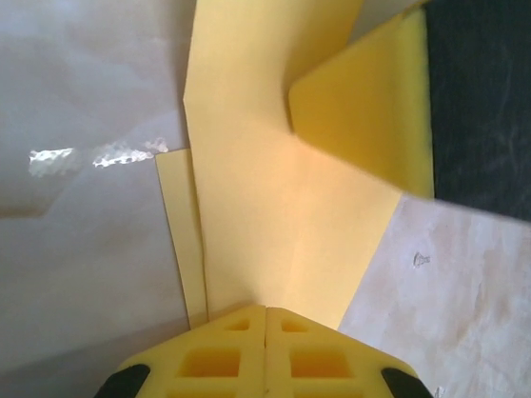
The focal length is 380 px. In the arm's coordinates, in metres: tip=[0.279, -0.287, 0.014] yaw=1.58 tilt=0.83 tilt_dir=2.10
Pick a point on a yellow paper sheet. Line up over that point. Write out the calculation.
Yellow paper sheet: at (295, 220)
Where the gripper would land: (256, 322)
Error right in the picture: about 0.013 m
Error up in the picture: about 0.026 m
Picture right, in the arm's axes = (cos(yaw), sin(yaw)) = (cos(1.58), sin(1.58)) = (-0.009, 1.000)
Picture up, in the arm's axes = (-sin(yaw), cos(yaw)) = (-1.000, -0.009)
Move = error right * picture right + error up * picture up = 0.013 * (-0.009, 1.000) + 0.026 * (-1.000, -0.009) = (-0.026, 0.013) m
Target = tip + move = (0.279, -0.287) + (-0.026, 0.013) = (0.253, -0.274) m
Length of the move = sqrt((-0.026)^2 + 0.013^2) = 0.029 m
Lined up before moving (within 0.02 m)? 0.029 >= 0.02, so no
